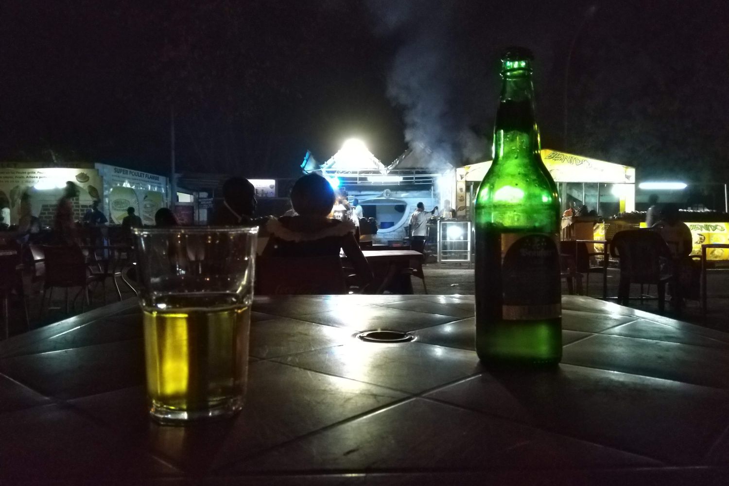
1. is the drinking glass over 0.04 m wide
(Y/N)
Y
2. Longest dimension, the green beer bottle vs the drinking glass: which is greater? Reply in plain English.
I'd go with the green beer bottle.
3. Can I get the width of the green beer bottle? No need to be exact. Reply in plain English.
I'd say 0.06 m.
